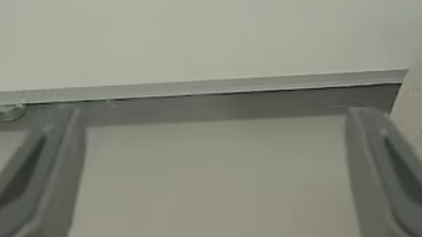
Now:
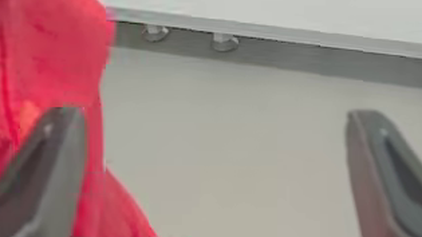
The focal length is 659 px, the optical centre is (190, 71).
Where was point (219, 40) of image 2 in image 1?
[4, 111]
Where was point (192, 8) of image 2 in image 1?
out of view
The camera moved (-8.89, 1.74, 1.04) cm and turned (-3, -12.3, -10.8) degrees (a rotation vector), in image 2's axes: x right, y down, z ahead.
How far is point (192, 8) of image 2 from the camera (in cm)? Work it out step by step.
Match in image 1: out of view, so can't triangulate
Estimated depth ≈ 78.7 cm
